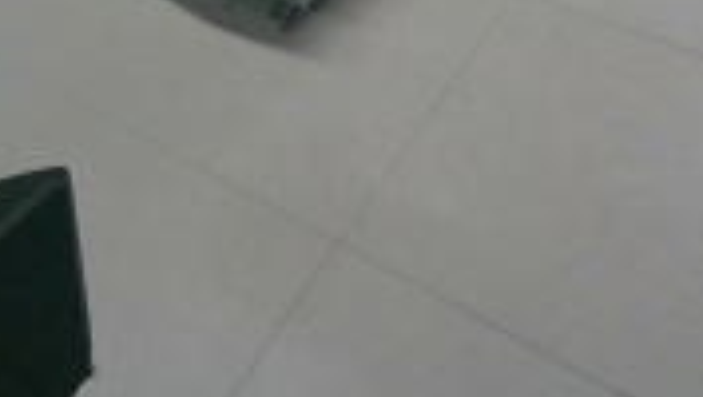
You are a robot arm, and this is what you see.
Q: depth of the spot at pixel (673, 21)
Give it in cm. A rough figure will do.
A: 23
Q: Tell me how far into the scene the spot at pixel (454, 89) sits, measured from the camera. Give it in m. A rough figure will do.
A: 0.24
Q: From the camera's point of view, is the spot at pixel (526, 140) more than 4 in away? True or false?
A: True
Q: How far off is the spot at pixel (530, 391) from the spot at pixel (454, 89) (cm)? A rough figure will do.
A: 9
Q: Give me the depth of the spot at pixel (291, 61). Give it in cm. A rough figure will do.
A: 25
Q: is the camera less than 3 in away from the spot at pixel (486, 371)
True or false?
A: False
